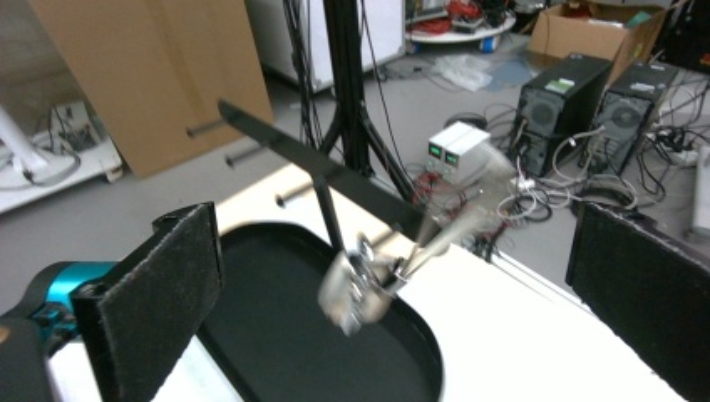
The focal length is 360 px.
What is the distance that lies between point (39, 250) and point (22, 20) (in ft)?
4.307

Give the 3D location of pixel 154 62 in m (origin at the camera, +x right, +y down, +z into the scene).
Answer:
(-0.824, -0.574, 1.493)

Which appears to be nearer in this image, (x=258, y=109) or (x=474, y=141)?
(x=474, y=141)

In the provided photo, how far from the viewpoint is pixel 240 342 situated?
1.155 feet

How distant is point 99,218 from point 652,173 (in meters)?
2.252

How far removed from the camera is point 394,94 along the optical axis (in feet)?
7.014

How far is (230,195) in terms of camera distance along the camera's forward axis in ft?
5.155

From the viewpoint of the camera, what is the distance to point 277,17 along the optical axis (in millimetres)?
2003

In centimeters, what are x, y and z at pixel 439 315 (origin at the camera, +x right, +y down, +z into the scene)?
(8.4, 11.2, 35.6)

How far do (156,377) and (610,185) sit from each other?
5.343 feet

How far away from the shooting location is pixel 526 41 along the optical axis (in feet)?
8.377

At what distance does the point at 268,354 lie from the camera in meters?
0.339

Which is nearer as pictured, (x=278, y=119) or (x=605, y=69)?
(x=605, y=69)

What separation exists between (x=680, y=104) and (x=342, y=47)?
168.4 centimetres

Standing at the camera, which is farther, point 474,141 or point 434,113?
point 434,113

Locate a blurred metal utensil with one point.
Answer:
(369,280)

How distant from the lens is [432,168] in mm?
1509

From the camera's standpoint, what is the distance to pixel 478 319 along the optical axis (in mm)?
369
